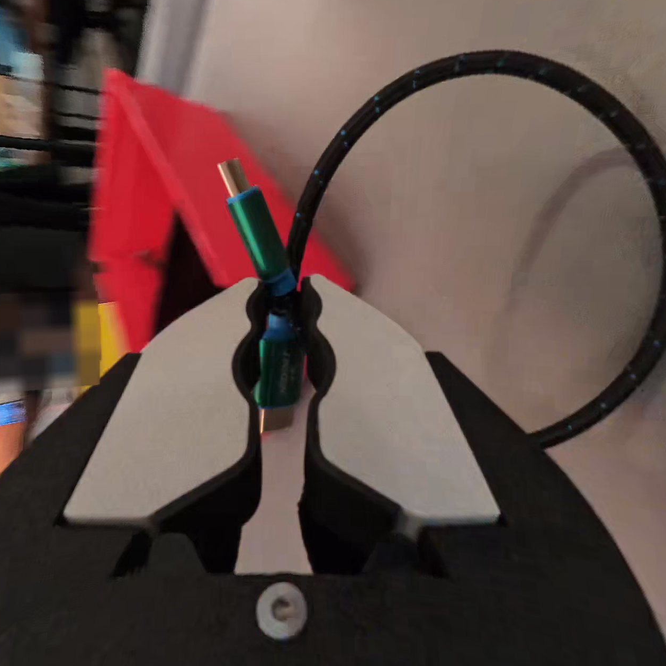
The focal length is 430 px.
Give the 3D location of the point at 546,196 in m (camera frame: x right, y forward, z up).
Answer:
(0.088, 0.188, 0.059)

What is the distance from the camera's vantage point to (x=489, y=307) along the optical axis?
214mm

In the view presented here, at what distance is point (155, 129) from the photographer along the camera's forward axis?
11.52 inches

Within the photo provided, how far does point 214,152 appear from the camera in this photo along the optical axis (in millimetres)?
321

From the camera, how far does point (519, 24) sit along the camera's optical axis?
0.613 ft

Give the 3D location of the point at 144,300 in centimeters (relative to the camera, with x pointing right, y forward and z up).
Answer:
(-20.9, 44.5, 3.7)

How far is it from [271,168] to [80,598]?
342 mm

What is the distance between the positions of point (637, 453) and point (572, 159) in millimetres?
116

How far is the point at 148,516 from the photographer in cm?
6.1

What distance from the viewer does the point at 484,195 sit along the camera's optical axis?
0.21m

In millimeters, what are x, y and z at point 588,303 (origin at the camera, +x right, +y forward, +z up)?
(100, 181, 13)

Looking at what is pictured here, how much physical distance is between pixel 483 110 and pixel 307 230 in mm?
124

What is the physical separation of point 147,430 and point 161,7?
627 millimetres

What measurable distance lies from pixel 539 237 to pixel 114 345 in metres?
0.74

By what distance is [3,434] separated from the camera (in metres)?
3.11

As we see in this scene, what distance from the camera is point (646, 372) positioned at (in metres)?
0.16

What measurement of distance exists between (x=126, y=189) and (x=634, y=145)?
43.0cm

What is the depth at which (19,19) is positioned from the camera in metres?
1.74
